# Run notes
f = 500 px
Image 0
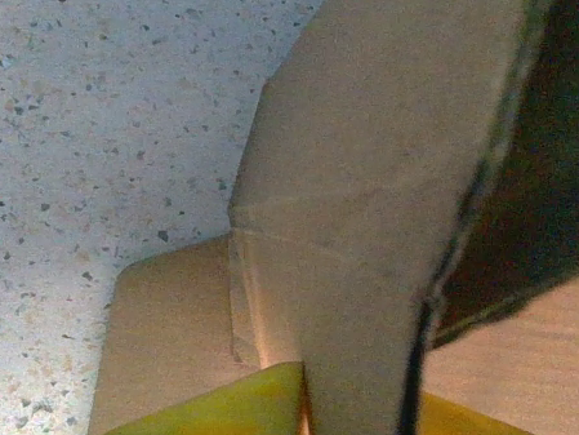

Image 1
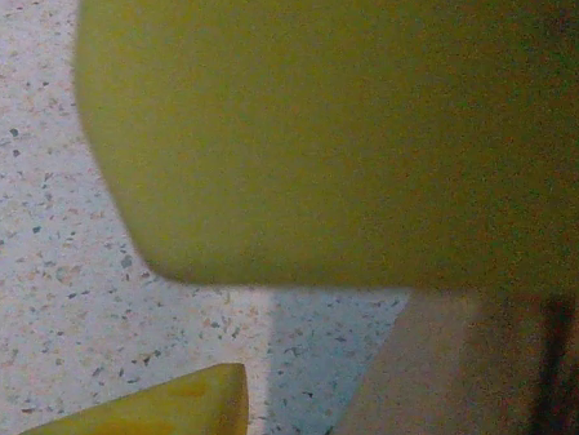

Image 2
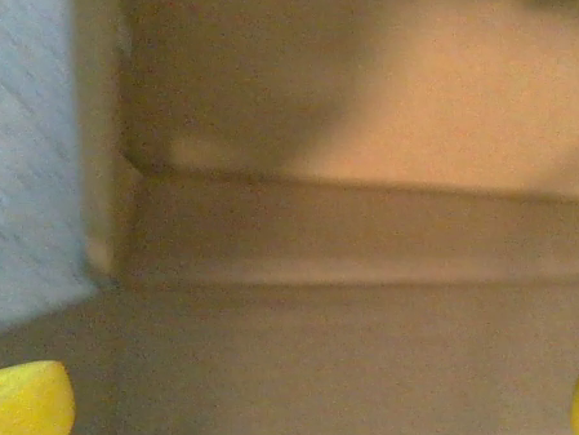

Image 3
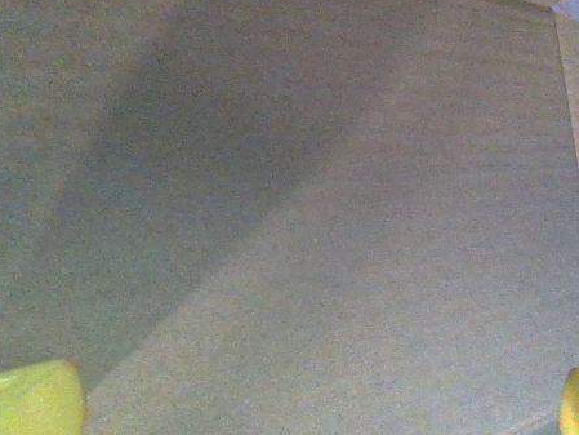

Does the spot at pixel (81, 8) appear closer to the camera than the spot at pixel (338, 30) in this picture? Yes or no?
Yes.

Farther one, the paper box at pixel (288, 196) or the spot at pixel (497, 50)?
spot at pixel (497, 50)

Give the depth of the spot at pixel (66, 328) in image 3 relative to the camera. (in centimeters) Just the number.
10.2

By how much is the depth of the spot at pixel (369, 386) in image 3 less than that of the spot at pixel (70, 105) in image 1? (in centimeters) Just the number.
9.5

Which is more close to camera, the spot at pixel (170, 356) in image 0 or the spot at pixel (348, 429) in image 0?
spot at pixel (348, 429) in image 0

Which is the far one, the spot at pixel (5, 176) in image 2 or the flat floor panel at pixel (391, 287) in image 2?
flat floor panel at pixel (391, 287) in image 2

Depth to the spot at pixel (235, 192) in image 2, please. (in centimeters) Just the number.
22.7

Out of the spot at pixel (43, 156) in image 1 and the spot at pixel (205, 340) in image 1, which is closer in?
spot at pixel (205, 340) in image 1

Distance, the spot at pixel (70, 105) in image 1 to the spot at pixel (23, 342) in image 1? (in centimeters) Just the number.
11.0

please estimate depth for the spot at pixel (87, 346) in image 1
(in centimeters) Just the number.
17.9

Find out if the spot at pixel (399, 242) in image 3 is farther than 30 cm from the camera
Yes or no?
No.

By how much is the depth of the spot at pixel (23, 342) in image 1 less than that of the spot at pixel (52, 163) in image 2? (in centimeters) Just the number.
2.8

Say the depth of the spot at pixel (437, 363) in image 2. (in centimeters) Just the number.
22.2

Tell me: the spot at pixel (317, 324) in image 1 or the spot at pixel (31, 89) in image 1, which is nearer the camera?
spot at pixel (317, 324) in image 1

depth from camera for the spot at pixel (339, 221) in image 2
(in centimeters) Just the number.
23.7

